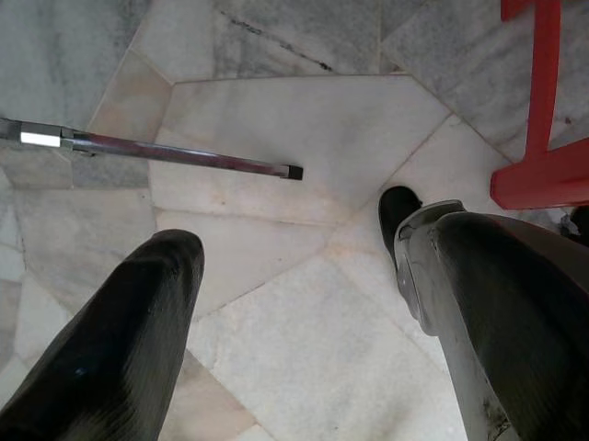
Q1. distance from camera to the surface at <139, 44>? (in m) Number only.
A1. 0.677

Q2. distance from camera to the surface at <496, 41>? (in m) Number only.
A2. 0.574

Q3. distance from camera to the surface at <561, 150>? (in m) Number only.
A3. 0.425

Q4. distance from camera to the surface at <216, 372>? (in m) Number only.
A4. 0.705

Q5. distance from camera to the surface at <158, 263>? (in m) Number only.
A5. 0.074

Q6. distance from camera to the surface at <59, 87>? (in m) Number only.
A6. 0.718

